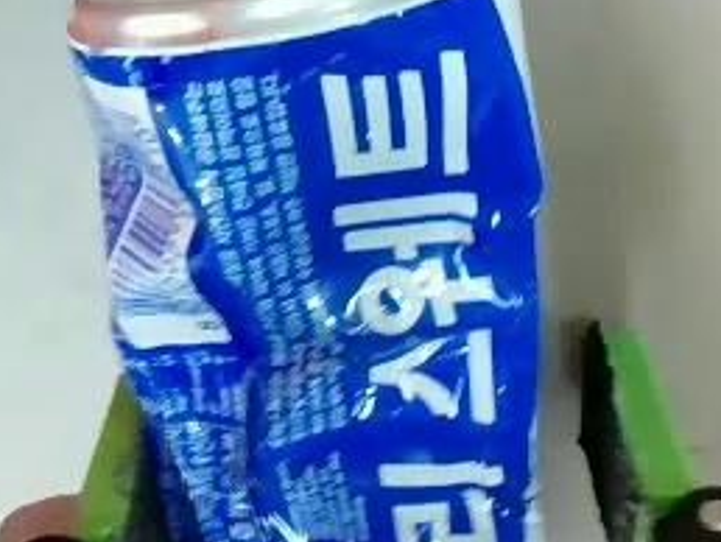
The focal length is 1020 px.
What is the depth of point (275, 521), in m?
0.11
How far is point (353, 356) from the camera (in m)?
0.11
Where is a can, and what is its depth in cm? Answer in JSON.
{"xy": [319, 149], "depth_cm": 10.0}
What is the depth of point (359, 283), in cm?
10.4
